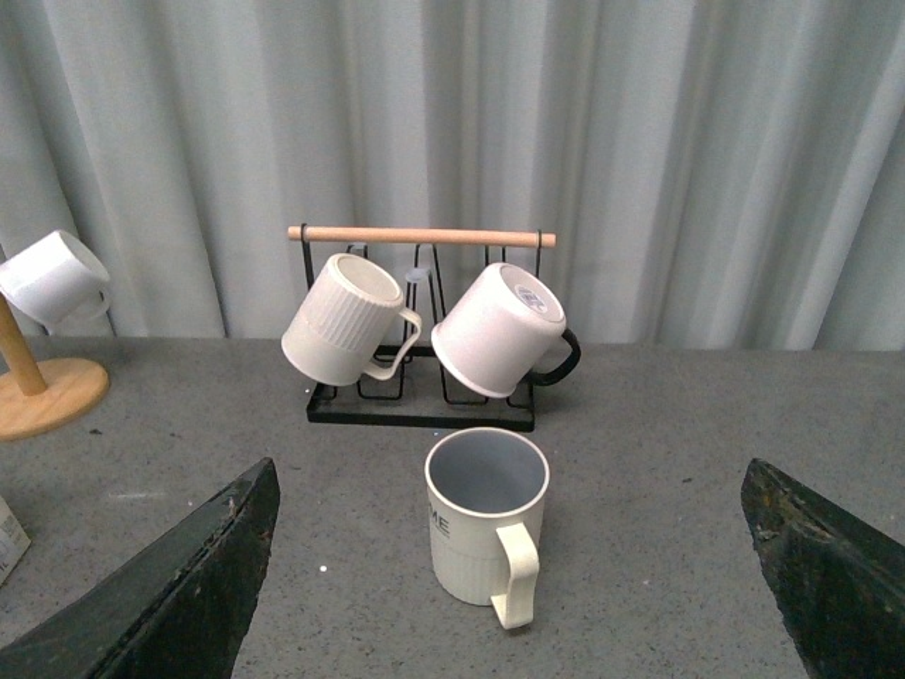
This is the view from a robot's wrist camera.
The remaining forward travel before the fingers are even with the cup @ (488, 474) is 247 millimeters.
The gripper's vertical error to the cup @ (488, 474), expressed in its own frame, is 230 millimeters down.
